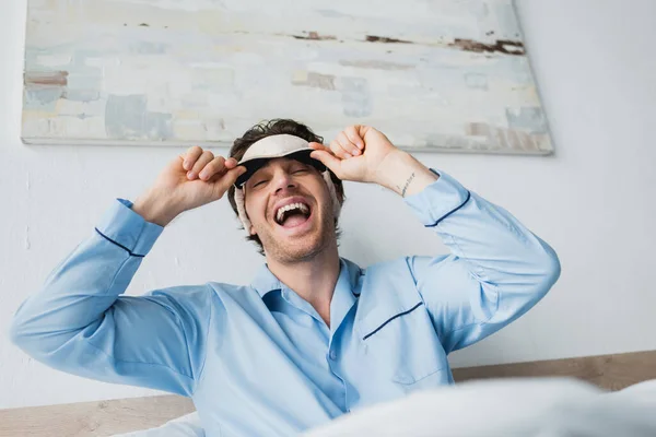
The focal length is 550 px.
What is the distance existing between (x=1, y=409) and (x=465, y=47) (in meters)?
1.41

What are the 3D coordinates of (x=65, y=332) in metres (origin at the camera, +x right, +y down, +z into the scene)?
(-0.39, 0.17, 0.81)

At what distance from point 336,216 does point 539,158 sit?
0.68 metres

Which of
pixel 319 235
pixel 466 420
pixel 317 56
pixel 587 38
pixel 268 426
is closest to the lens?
pixel 466 420

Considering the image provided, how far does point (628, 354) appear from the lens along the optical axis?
4.46 ft

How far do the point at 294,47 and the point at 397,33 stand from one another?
310 millimetres

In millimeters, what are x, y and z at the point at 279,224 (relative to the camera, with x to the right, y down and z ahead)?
(-93, 12, 1045)

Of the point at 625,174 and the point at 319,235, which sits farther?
the point at 625,174

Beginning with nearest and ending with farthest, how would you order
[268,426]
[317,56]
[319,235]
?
1. [268,426]
2. [319,235]
3. [317,56]

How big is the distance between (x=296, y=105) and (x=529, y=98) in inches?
27.0

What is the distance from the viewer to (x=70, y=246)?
1.12 metres

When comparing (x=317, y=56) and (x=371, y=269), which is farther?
(x=317, y=56)

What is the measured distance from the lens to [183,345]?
0.94 meters

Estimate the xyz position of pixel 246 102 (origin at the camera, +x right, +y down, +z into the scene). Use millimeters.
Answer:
(-197, -282, 1319)

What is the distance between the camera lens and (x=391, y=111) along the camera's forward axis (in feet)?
4.66

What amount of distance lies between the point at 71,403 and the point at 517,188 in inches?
45.8

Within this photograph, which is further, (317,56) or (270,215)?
(317,56)

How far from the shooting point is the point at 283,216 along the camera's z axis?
3.46 ft

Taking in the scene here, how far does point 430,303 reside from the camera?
99 centimetres

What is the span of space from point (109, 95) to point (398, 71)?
734 millimetres

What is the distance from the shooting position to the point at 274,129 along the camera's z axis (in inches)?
46.2

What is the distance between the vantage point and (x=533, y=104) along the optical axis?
5.08 feet

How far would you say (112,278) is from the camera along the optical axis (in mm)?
830
